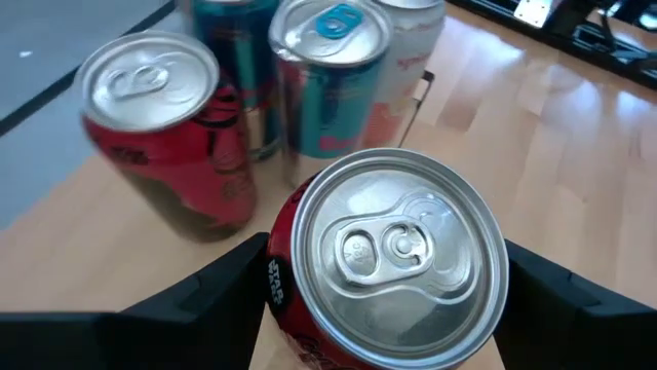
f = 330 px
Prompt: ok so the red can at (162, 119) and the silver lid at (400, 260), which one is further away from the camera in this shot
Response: The red can.

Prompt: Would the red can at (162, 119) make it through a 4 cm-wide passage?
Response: No.

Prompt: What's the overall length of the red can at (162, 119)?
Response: Approximately 12.4 cm.

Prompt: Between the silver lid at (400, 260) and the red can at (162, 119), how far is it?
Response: Approximately 10.3 cm.

